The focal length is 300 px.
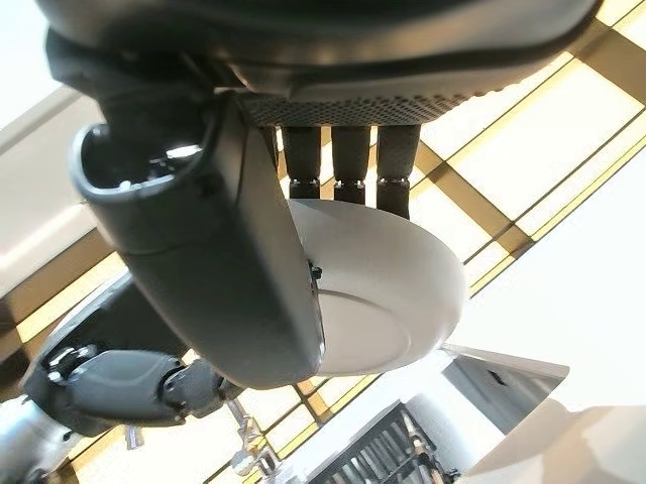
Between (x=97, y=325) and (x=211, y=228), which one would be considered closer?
(x=211, y=228)

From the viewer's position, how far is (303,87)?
0.053 meters

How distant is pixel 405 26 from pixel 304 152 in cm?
8.3

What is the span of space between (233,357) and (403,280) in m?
0.064

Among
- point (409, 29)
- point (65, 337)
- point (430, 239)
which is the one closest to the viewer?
point (409, 29)

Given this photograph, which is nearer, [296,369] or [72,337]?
[296,369]

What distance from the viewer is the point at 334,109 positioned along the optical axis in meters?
0.072

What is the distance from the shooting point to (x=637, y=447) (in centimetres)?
16.0

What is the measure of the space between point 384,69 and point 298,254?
0.043 meters

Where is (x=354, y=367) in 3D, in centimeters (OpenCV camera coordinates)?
(1.7, 6.1, 16.2)

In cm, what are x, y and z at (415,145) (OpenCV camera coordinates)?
(3.6, -4.2, 11.9)

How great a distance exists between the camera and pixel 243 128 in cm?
5.3

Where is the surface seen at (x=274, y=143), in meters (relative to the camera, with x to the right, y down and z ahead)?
(-0.015, -0.035, 0.097)

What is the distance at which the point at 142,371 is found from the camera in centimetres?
17.3

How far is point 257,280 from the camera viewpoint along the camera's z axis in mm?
61

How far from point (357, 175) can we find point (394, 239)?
38mm

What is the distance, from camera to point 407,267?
4.33 inches

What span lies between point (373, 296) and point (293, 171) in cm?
6.2

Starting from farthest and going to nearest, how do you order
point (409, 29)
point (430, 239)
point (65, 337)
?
point (65, 337), point (430, 239), point (409, 29)

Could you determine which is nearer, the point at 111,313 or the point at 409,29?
the point at 409,29

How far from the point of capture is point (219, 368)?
0.080 meters

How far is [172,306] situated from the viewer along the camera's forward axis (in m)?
0.063

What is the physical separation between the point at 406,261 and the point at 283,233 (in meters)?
0.058
